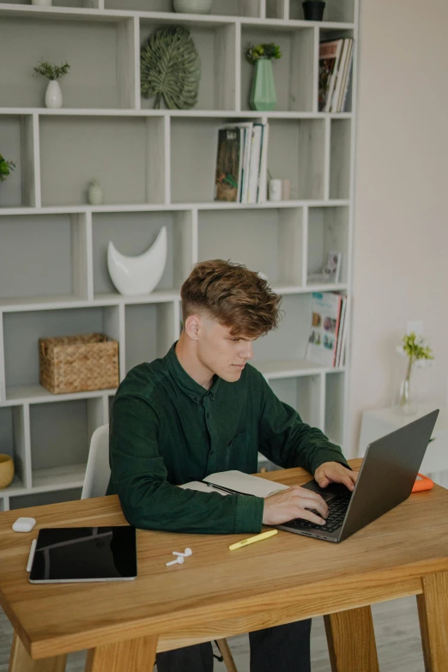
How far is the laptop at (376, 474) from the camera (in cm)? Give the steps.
Opposite edges: (277, 528), (433, 430)
Actual size ≈ 38.3 cm
Apparent size = √((433 - 277)² + (528 - 430)²) = 184 px
Focal length ≈ 840 px
Depth = focal length × actual size / apparent size = 840 × 38.3 / 184 = 174.8 cm
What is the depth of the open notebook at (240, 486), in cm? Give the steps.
Opposite edges: (190, 481), (286, 489)
Actual size ≈ 22.1 cm
Apparent size = √((286 - 190)² + (489 - 481)²) = 96 px
Depth = focal length × actual size / apparent size = 840 × 22.1 / 96 = 193.4 cm
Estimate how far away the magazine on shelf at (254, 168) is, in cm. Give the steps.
Opposite edges: (257, 124), (251, 203)
Actual size ≈ 31.9 cm
Apparent size = √((257 - 251)² + (203 - 124)²) = 79 px
Depth = focal length × actual size / apparent size = 840 × 31.9 / 79 = 339.2 cm
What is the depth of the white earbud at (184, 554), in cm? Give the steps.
Opposite edges: (172, 555), (191, 549)
Actual size ≈ 3.9 cm
Apparent size = √((191 - 172)² + (555 - 549)²) = 20 px
Depth = focal length × actual size / apparent size = 840 × 3.9 / 20 = 163.8 cm
